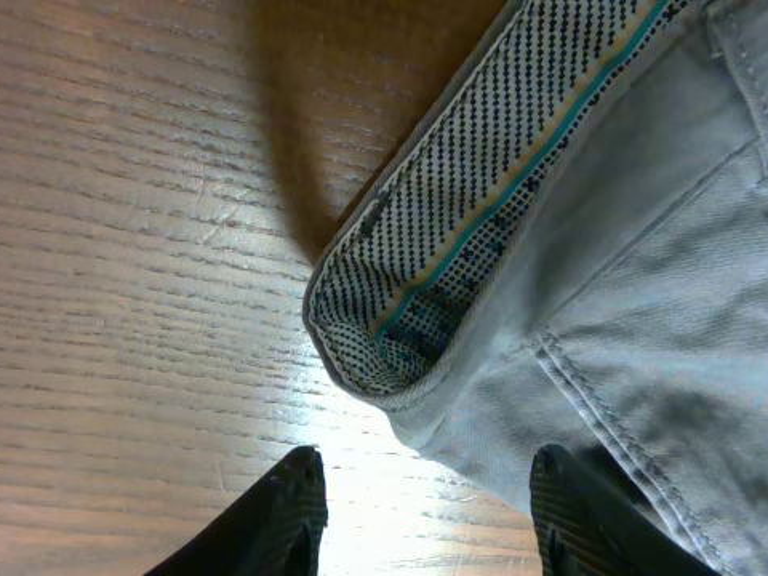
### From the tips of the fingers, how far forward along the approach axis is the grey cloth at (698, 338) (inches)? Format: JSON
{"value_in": 1.6}

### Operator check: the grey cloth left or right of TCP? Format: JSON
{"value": "right"}

